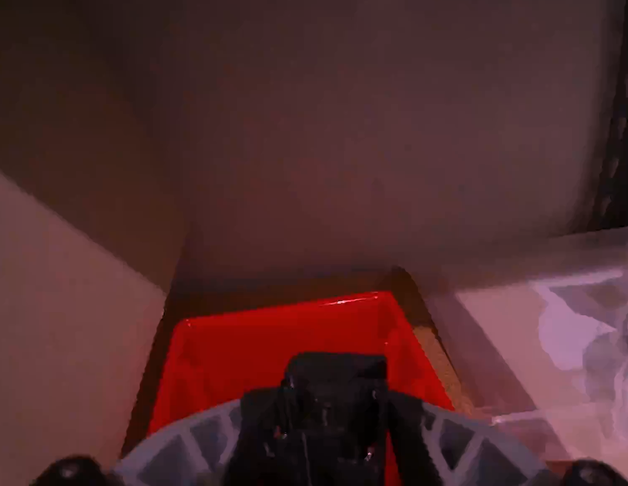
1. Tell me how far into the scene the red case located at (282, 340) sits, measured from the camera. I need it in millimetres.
~191 mm
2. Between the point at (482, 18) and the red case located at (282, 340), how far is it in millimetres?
~283 mm
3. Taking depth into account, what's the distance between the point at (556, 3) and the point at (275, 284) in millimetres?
~334 mm
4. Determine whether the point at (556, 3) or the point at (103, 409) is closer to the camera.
the point at (103, 409)
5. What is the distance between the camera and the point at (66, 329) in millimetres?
~119 mm
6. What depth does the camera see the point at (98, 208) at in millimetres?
~171 mm
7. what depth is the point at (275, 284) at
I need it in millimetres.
~377 mm
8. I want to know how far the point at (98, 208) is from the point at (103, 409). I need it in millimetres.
~89 mm
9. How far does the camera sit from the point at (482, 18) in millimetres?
~302 mm
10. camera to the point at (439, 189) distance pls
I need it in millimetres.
~358 mm
